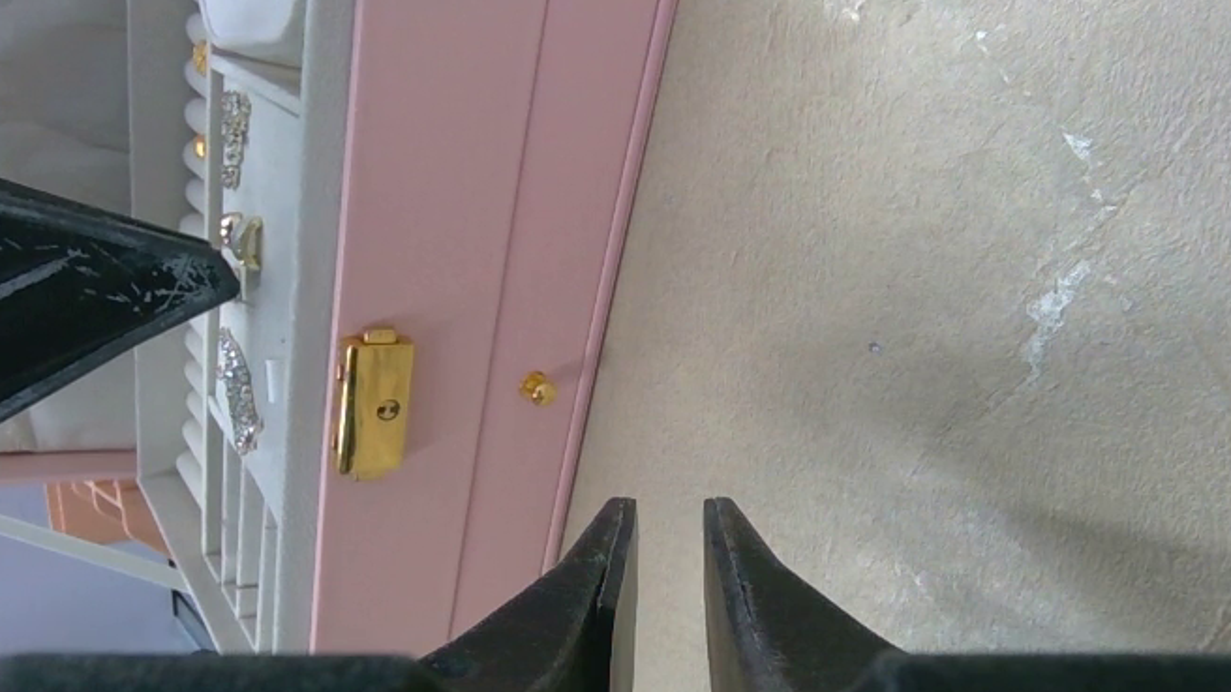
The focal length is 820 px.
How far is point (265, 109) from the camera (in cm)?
20.4
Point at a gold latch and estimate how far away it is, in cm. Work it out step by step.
Pixel: (378, 355)
Endpoints: (336, 402), (408, 405)
Span in pixels = √((408 − 336)² + (405 − 402)²) = 72 px
Actual span ≈ 1.6 cm
Depth = focal length × actual span ÷ span in pixels = 820 × 1.6 ÷ 72 = 18.2 cm
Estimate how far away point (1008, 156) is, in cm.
14.5
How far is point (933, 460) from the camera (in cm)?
16.2
